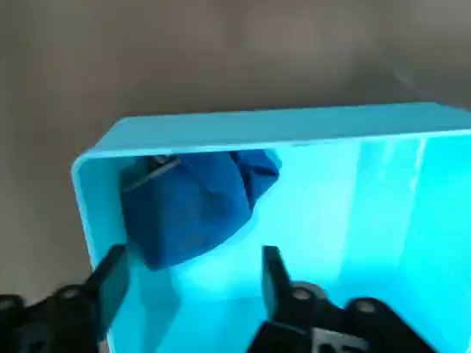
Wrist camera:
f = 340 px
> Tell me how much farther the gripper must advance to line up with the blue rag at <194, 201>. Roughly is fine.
Along the gripper's pointing direction, the blue rag at <194, 201> lies ahead of the fingertips by 15 centimeters.
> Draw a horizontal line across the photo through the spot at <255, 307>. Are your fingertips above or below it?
In the photo, the fingertips are above the spot at <255, 307>.
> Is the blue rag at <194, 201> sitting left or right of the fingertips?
With the gripper as reference, the blue rag at <194, 201> sits to the left.
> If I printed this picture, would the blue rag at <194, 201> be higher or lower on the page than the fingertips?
In the picture, the blue rag at <194, 201> appears higher than the fingertips.
